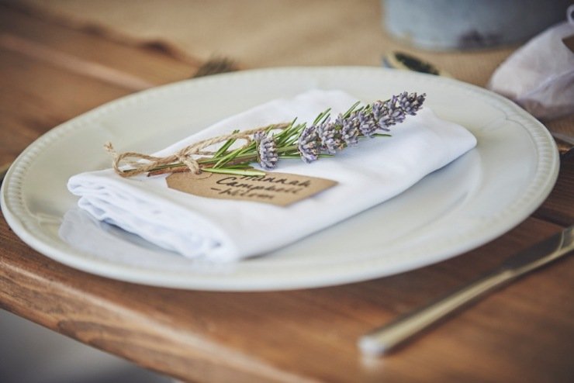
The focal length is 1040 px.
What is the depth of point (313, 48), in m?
0.80
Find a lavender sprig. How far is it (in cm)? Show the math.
Location: (306, 138)
Endpoints: (148, 173), (423, 103)
Size in the image = sqrt((423 - 148)^2 + (173 - 103)^2) = 284 px
True size: about 13.9 cm
Depth = focal length * true size / size in the image = 1040 * 13.9 / 284 = 50.9 cm
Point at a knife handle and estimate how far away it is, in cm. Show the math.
Location: (427, 315)
Endpoints: (361, 350), (510, 271)
Size in the image = sqrt((510 - 361)^2 + (350 - 271)^2) = 169 px
True size: about 6.9 cm
Depth = focal length * true size / size in the image = 1040 * 6.9 / 169 = 42.5 cm
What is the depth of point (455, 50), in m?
0.75
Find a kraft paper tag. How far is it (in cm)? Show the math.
Location: (250, 187)
Endpoints: (167, 184), (333, 185)
Size in the image = sqrt((333 - 167)^2 + (185 - 184)^2) = 166 px
True size: about 7.8 cm
Depth = focal length * true size / size in the image = 1040 * 7.8 / 166 = 48.9 cm
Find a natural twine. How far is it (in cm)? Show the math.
Location: (180, 156)
Endpoints: (113, 168), (288, 125)
Size in the image = sqrt((288 - 113)^2 + (168 - 125)^2) = 180 px
True size: about 9.1 cm
Depth = focal length * true size / size in the image = 1040 * 9.1 / 180 = 52.6 cm
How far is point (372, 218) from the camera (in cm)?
48.3
